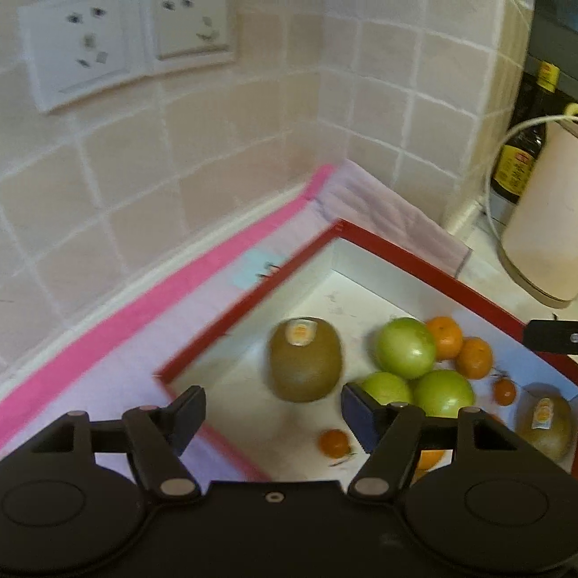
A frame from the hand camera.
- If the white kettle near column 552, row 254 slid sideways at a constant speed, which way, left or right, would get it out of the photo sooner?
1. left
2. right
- 2
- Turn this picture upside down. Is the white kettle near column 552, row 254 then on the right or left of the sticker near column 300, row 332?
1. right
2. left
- 2
